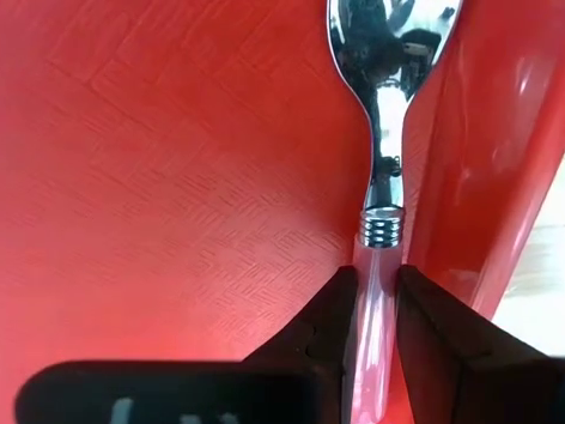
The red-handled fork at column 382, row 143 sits forty-one millimetres from the gripper's fingertips.
